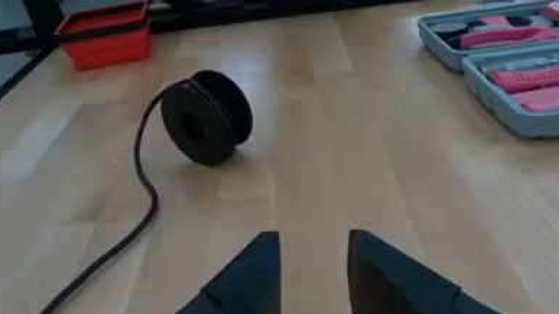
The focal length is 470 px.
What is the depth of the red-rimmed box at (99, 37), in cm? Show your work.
Actual size ≈ 11.0 cm
Edge pixels: (61, 44), (148, 29)
Size in the image = √((148 - 61)² + (44 - 29)²) = 88 px
Distance = focal length × actual size / size in the image = 470 × 11.0 / 88 = 58.8 cm
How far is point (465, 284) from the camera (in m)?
0.25
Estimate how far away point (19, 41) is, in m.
0.71
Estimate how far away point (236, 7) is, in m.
0.70
